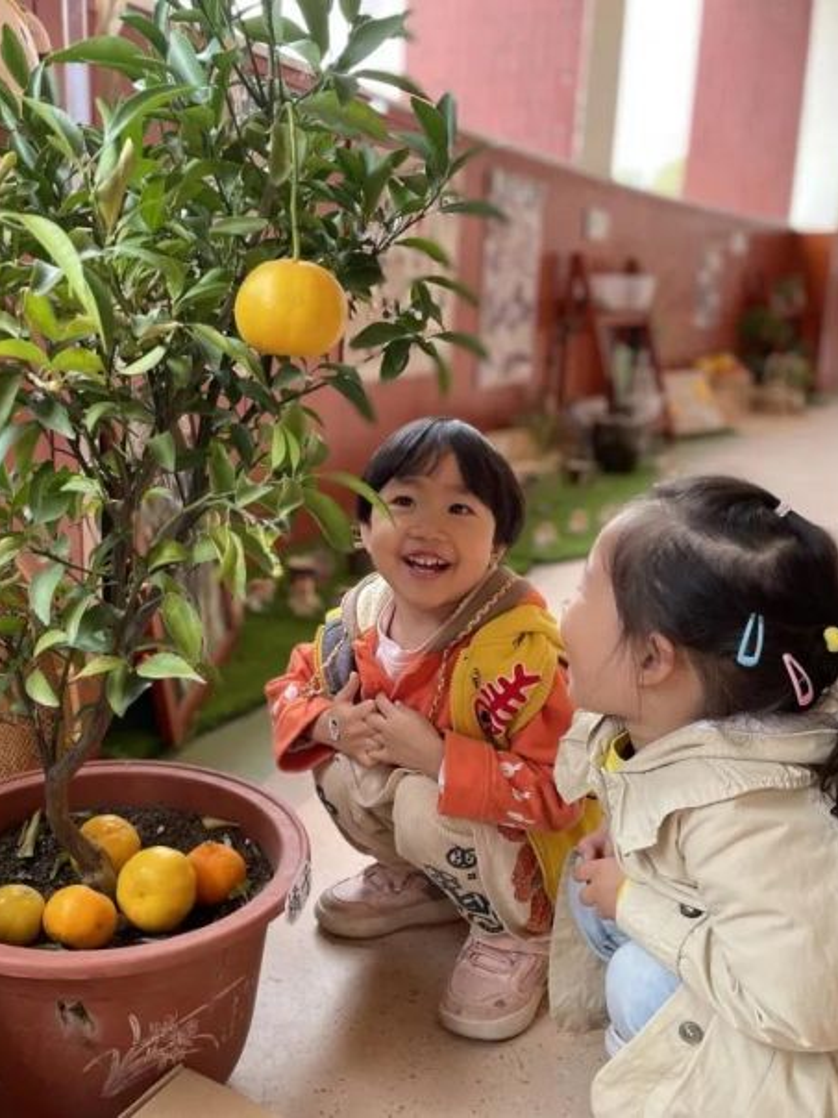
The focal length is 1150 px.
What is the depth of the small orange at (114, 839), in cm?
124.4
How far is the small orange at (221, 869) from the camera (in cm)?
119.7
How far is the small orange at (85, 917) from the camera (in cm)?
110.4
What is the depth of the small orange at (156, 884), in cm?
114.2
